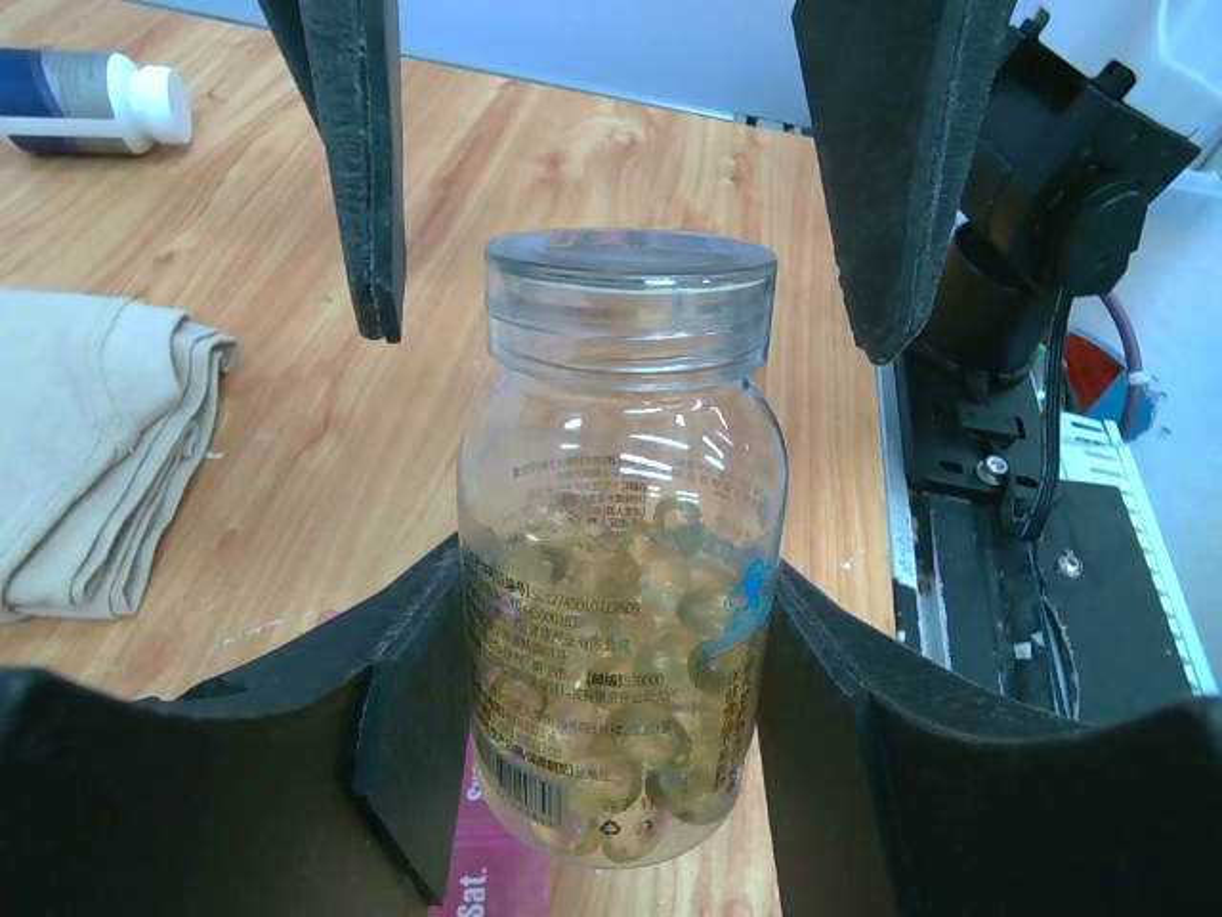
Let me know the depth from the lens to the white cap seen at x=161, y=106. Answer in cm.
40.4 centimeters

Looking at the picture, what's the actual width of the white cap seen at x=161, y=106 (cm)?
3.2 centimeters

